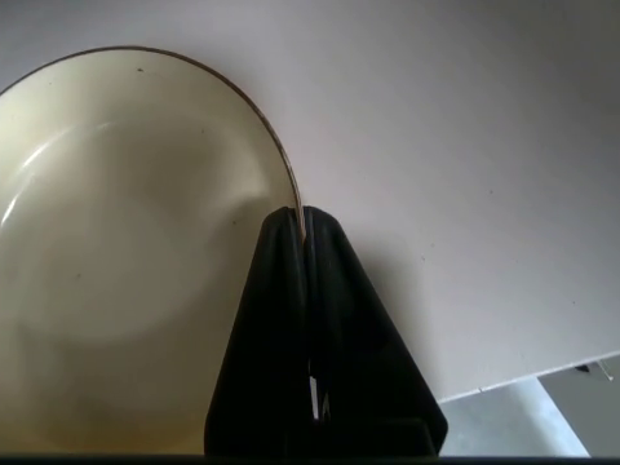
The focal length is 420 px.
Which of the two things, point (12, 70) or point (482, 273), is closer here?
point (482, 273)

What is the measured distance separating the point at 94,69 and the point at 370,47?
0.115m

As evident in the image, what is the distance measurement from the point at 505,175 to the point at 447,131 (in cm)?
2.8

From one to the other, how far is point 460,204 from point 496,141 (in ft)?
0.097

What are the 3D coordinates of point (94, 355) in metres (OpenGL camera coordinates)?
(-0.080, -0.046, -0.152)

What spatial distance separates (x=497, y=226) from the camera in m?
0.164

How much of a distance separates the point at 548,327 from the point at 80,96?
0.189 metres

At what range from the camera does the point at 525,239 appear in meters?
0.162

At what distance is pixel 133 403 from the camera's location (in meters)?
0.147

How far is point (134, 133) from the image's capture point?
161mm

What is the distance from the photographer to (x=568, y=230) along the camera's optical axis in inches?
6.32

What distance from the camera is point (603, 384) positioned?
0.297 meters

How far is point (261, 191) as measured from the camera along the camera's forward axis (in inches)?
5.85

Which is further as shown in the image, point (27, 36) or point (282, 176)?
point (27, 36)

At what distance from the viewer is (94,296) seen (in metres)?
0.156

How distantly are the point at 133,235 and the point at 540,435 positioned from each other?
0.535 m

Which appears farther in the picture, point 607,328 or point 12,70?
point 12,70

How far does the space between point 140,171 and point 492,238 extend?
0.136 metres

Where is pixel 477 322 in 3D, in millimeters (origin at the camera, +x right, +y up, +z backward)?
(59, -32, -157)

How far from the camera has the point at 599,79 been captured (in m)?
0.173

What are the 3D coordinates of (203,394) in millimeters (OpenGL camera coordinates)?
(-37, -57, -146)
